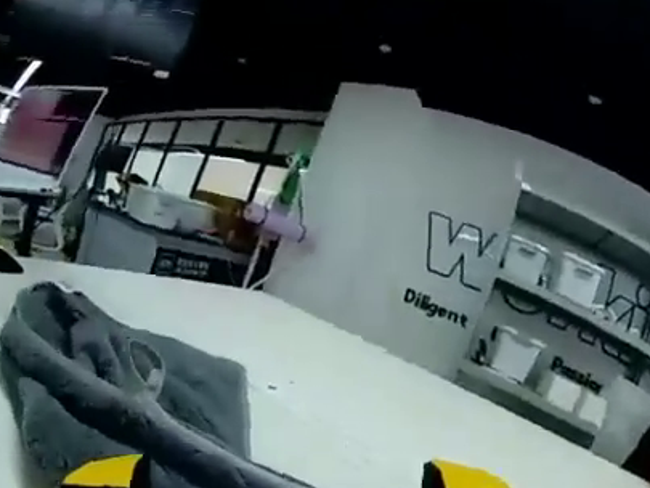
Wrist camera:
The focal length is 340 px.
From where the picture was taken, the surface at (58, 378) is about 14.5 centimeters away.
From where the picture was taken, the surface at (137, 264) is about 201.6 centimeters away.
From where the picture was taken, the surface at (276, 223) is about 235.5 centimeters away.
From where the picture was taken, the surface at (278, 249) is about 294.0 centimeters away.
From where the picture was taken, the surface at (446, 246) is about 251.9 centimeters away.
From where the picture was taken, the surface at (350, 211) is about 280.0 centimeters away.
